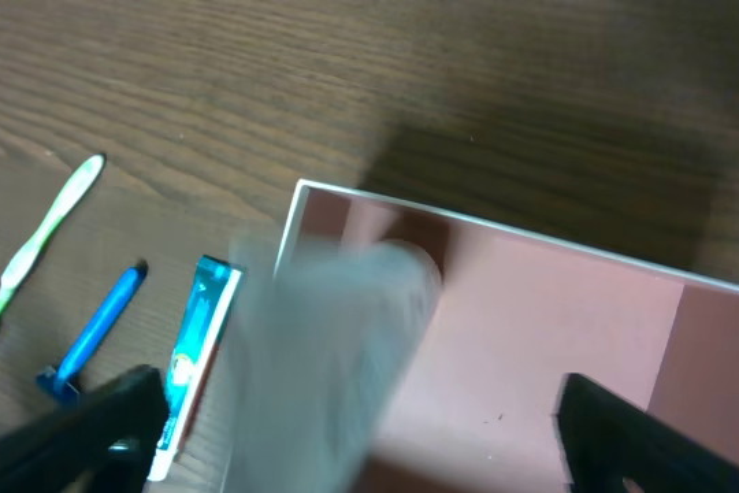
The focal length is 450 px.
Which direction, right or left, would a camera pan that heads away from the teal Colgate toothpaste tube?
right
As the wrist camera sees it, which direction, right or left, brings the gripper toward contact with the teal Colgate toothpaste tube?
left
